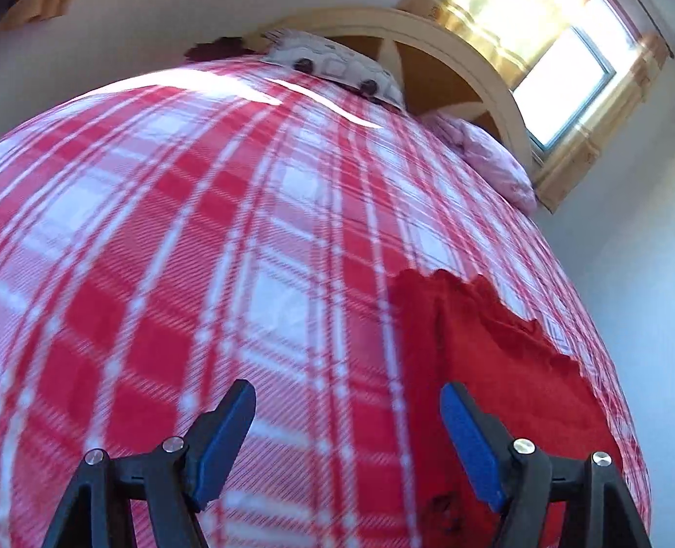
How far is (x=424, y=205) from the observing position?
0.434 metres

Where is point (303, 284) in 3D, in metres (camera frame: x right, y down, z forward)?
(-0.024, 0.008, 0.209)

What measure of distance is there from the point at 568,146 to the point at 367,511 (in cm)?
206.8

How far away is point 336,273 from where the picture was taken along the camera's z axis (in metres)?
0.234

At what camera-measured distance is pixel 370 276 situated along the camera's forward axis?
0.827 feet

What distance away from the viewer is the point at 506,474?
0.179 feet

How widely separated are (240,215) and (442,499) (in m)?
0.235

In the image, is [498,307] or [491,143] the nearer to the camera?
[498,307]

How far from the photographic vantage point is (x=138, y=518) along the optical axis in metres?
0.068

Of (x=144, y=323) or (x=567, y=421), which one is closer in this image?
(x=144, y=323)

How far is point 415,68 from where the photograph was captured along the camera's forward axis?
1255mm

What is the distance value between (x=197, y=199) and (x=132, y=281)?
3.65 inches

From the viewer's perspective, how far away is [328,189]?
0.321 m

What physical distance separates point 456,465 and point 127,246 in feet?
0.753

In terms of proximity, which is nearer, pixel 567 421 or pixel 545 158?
pixel 567 421

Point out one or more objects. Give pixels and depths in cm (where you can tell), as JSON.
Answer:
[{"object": "bedspread", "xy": [148, 261], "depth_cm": 15.3}, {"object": "bright window", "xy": [568, 81]}]

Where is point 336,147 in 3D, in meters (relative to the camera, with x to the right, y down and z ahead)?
(-0.003, -0.197, 0.440)

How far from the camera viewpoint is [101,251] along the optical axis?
0.137 metres
